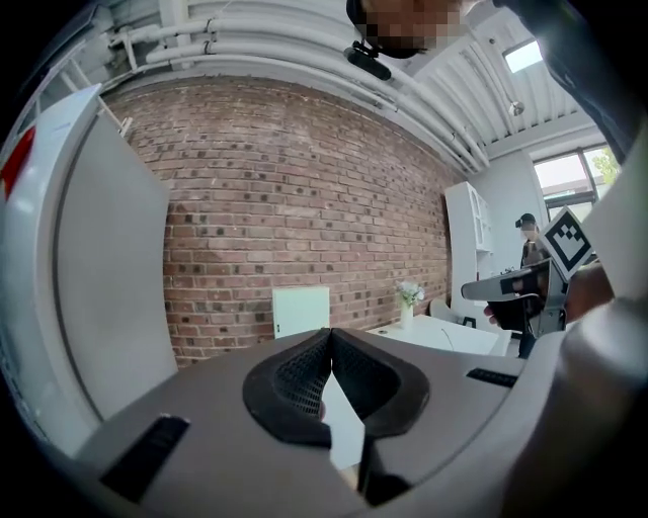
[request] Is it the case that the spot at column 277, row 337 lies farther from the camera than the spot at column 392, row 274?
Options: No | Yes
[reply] No
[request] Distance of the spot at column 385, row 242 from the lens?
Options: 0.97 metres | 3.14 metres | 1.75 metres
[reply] 0.97 metres
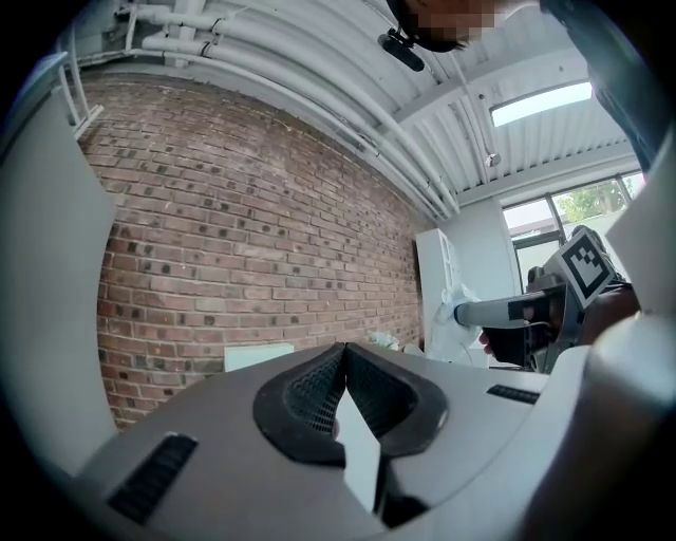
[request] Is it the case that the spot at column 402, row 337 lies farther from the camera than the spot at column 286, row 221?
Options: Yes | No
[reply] Yes
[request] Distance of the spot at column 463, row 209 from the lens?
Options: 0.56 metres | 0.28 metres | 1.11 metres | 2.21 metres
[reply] 2.21 metres
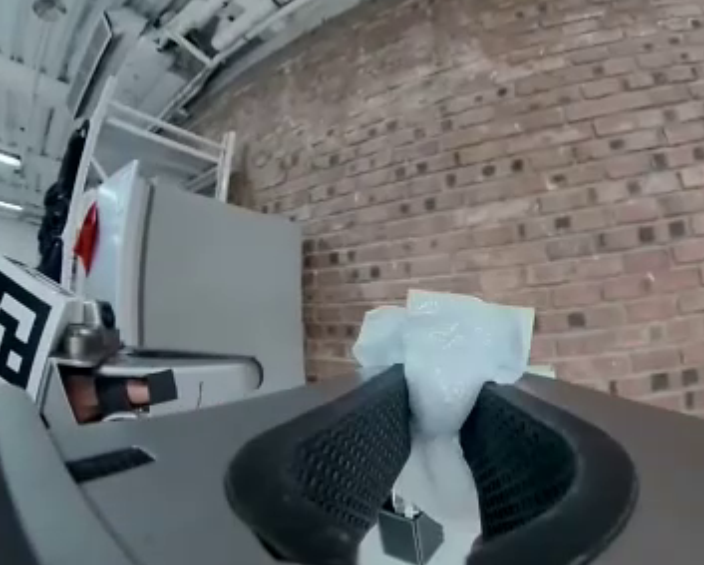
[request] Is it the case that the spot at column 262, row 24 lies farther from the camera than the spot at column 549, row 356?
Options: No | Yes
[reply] Yes
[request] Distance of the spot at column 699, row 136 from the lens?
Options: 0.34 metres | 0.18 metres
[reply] 0.34 metres
